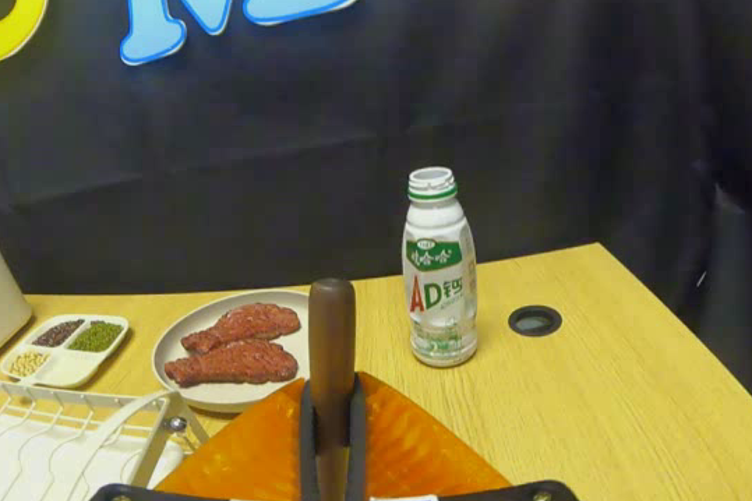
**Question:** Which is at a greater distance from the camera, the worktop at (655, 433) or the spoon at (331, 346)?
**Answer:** The worktop.

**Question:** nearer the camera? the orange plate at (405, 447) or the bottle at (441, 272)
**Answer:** The orange plate.

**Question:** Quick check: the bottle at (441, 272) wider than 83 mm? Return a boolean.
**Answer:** False

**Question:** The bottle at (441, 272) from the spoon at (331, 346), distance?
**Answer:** 246 mm.

